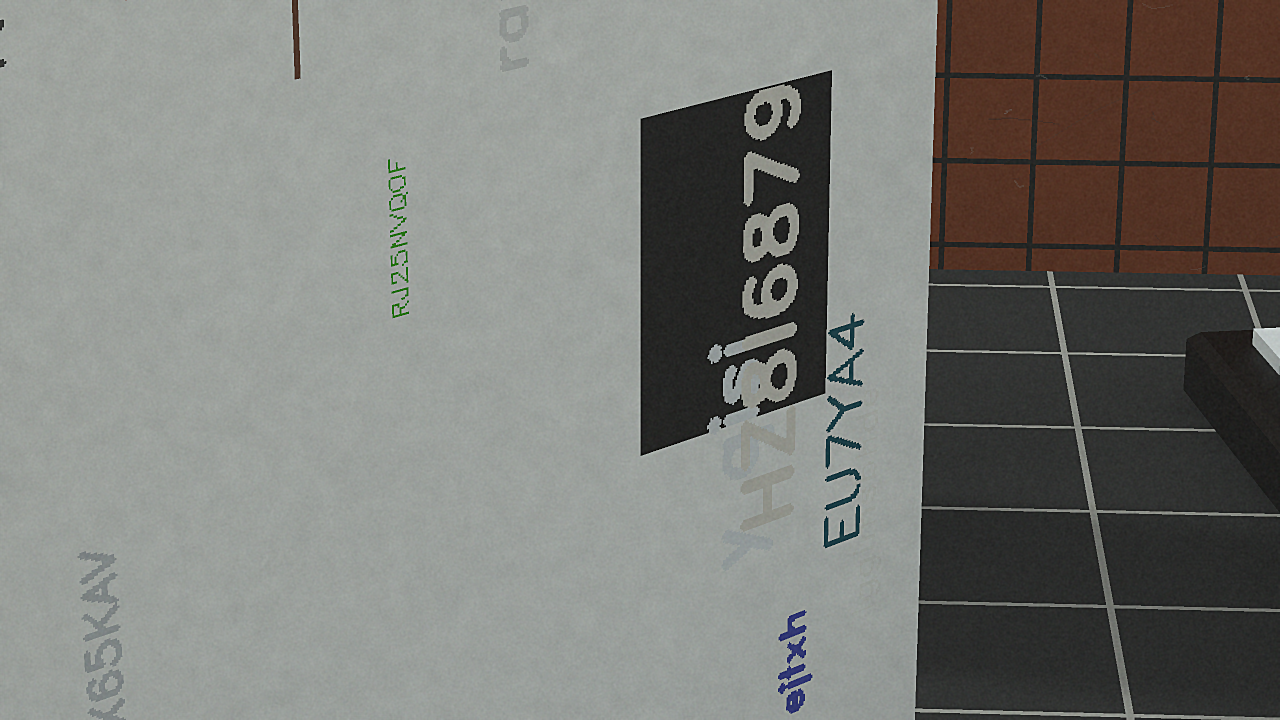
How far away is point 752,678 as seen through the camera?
0.36 meters

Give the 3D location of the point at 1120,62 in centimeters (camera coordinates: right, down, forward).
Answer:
(13.5, -8.4, 94.4)

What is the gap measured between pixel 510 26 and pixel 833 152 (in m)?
0.05

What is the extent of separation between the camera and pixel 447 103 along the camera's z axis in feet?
1.00

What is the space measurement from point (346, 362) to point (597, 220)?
31mm

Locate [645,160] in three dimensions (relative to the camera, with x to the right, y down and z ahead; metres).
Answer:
(0.001, -0.019, 0.325)

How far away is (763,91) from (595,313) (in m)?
0.03

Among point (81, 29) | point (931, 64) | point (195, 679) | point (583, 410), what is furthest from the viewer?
point (931, 64)

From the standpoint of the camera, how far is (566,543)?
33.1cm

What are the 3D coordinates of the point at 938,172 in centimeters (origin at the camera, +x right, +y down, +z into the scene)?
(8.5, -5.4, 95.8)

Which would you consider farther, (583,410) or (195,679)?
(583,410)

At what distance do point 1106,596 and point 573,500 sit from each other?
226mm

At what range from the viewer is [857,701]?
36.9 cm

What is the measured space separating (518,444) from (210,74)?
5.5 cm

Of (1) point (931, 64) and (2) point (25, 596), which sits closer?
(2) point (25, 596)

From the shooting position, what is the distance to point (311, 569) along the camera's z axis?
0.31 m

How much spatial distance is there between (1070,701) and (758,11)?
201mm

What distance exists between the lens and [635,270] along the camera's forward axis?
0.33 m

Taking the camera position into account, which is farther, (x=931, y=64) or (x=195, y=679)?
(x=931, y=64)

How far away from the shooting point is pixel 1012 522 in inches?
22.36

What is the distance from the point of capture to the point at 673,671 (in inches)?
13.66

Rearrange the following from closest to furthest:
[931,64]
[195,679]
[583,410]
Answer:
[195,679]
[583,410]
[931,64]

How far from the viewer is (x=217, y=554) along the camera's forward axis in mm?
302
